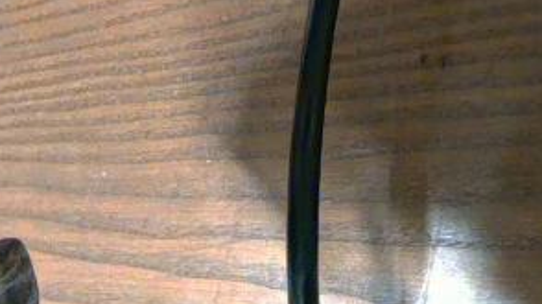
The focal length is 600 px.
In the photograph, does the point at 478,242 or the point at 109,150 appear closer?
the point at 478,242

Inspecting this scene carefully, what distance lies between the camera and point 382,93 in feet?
0.379

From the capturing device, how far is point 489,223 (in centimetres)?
10.8

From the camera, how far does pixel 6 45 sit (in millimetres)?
174

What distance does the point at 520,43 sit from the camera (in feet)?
0.329

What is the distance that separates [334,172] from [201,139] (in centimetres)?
3.4

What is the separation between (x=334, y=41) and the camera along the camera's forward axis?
119 millimetres

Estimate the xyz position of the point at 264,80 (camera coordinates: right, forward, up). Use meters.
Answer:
(-0.001, 0.130, 0.016)

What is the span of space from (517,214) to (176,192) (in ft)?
0.256

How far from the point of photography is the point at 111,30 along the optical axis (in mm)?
152

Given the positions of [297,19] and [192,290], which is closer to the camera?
[297,19]

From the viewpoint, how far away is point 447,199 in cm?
11.1

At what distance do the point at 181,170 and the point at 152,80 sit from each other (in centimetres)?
2.3

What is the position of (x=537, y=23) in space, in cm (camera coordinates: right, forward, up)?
(4.6, 9.8, 2.2)

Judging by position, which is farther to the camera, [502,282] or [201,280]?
[201,280]

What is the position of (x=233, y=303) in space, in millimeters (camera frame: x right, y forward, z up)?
(-8, 141, -34)

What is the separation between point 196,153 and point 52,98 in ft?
0.166

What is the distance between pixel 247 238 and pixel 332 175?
2.6cm

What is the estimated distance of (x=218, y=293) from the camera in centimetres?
14.3

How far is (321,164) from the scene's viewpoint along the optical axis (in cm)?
12.4

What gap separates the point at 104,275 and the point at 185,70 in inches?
2.34
